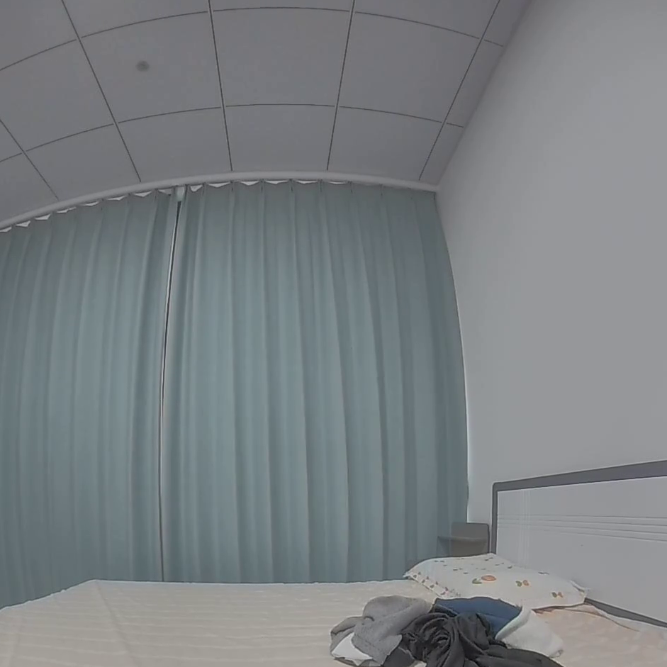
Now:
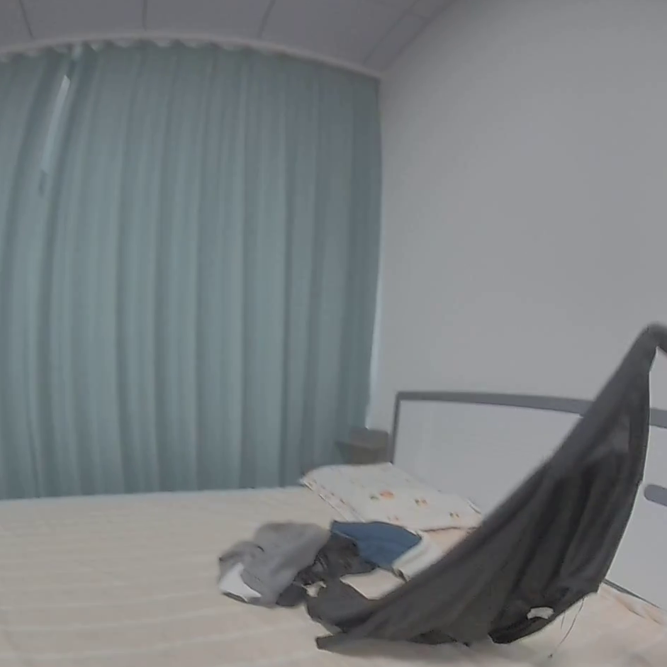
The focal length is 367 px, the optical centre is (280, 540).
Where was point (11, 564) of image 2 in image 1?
[144, 626]
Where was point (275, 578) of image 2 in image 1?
[383, 641]
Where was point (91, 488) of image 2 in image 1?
[210, 578]
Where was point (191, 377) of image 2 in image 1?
[303, 481]
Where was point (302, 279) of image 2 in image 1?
[397, 388]
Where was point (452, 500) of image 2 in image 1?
[554, 581]
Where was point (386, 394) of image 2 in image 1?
[483, 487]
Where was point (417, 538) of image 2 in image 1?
[517, 609]
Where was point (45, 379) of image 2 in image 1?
[175, 480]
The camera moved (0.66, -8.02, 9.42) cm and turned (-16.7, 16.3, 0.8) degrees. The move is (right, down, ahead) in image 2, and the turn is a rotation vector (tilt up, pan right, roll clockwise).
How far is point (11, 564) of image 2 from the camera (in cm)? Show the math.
Same point in image 1: (144, 626)
Lens distortion: too large to triangulate
Estimated depth ≈ 76.1 cm
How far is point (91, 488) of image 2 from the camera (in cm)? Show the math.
Same point in image 1: (210, 578)
Lens distortion: too large to triangulate
Estimated depth ≈ 164.0 cm
